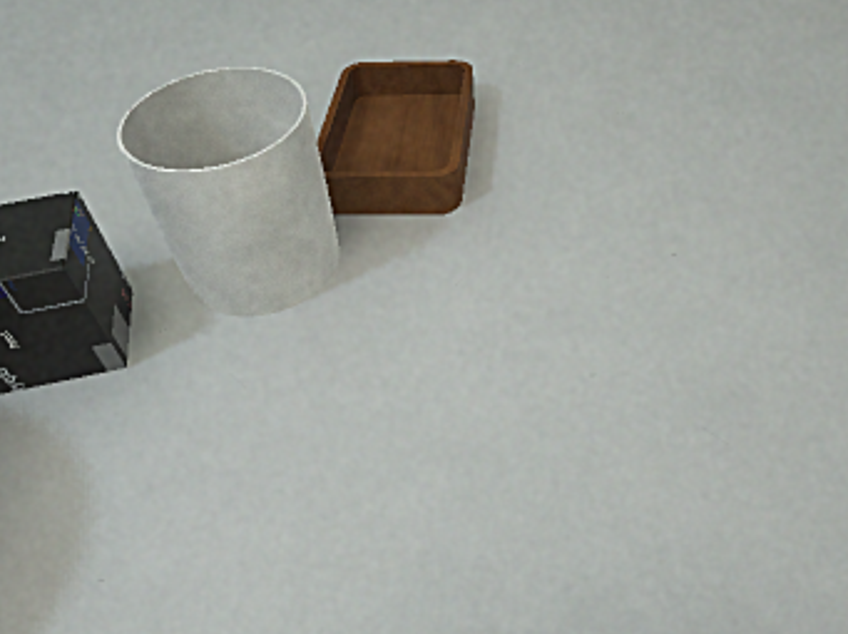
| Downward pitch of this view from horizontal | 46° |
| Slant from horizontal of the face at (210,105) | 90° |
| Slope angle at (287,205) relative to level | 89° |
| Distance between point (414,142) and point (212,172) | 172 mm |
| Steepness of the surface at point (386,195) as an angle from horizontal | 90° |
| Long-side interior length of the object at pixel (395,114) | 111 mm |
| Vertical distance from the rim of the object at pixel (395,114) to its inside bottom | 20 mm |
